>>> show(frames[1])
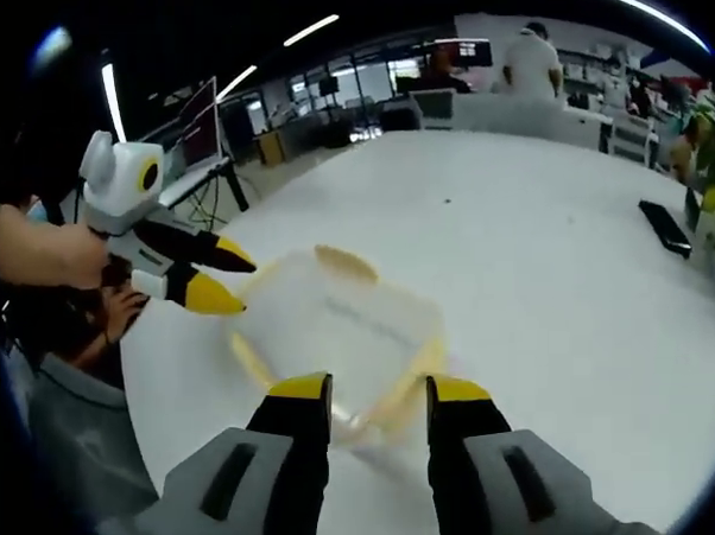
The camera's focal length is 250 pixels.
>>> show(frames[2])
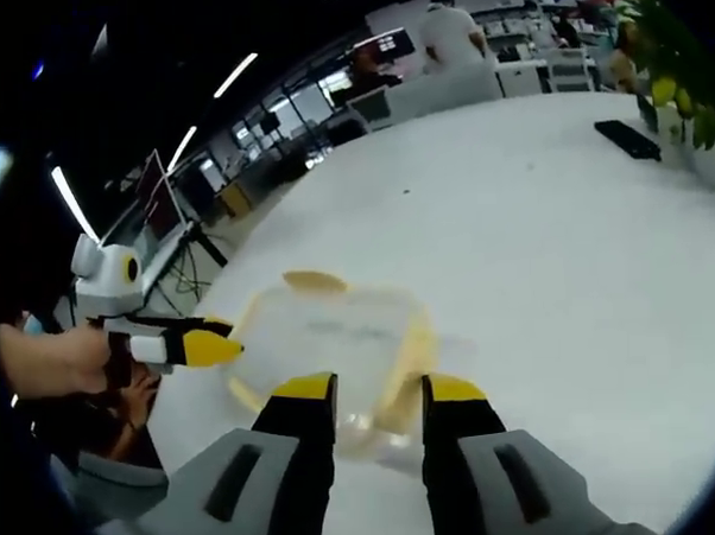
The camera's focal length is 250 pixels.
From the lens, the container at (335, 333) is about 10.1 inches away.
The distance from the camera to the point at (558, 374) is 4.7 inches.
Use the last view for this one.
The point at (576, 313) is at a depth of 5.4 inches.
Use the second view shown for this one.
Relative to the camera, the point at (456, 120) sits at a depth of 23.5 inches.
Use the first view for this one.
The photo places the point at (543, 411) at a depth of 5.0 inches.
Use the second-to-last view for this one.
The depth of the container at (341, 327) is 9.8 inches.
